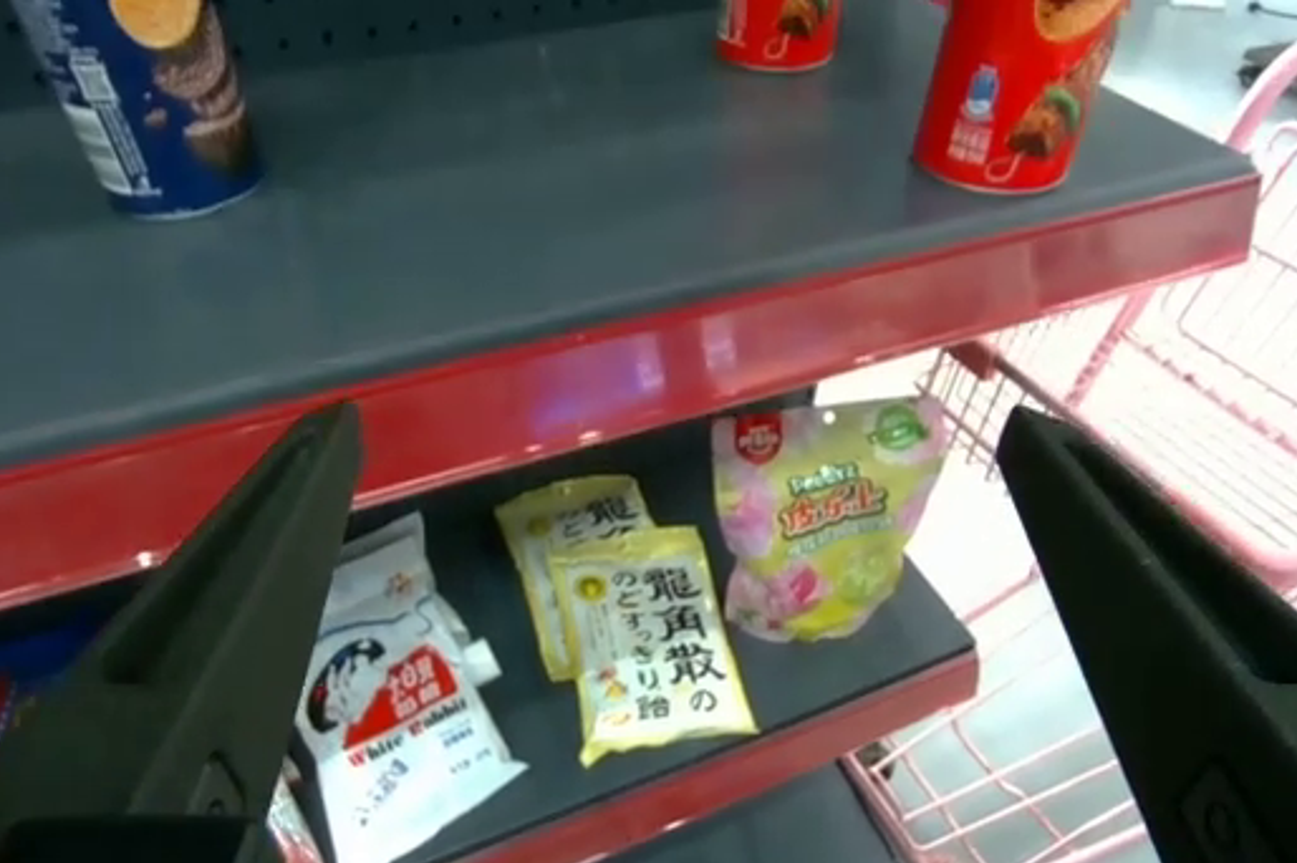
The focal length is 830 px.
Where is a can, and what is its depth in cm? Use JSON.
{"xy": [134, 59], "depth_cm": 30.8}
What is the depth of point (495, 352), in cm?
28.2
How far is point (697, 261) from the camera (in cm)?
31.1
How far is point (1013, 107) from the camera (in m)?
0.32
